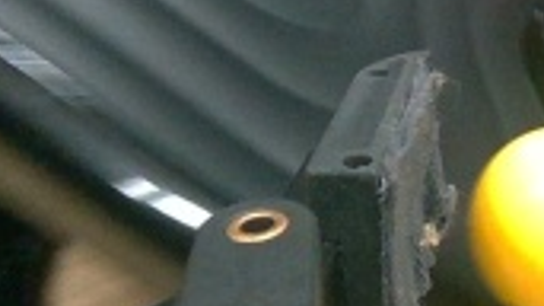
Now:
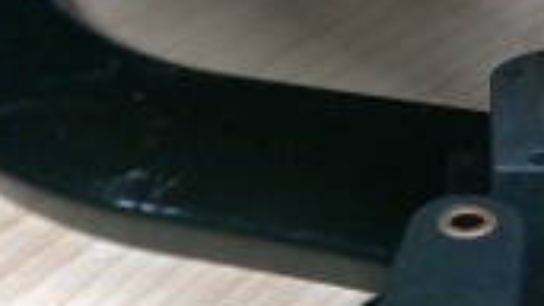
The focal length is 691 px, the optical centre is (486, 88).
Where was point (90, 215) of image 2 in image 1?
out of view
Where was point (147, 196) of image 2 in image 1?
out of view
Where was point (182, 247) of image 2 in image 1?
out of view
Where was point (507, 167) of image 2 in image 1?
on the gripper
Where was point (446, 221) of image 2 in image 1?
on the gripper
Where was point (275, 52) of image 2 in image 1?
out of view
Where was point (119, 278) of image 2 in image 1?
out of view
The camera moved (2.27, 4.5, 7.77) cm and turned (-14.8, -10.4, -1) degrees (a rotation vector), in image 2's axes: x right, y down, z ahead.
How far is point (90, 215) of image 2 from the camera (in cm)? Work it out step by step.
Same point in image 1: out of view, so can't triangulate
Depth by eye: about 11.7 cm
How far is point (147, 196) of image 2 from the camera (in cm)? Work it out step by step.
Same point in image 1: out of view, so can't triangulate
Depth by eye: about 11.2 cm
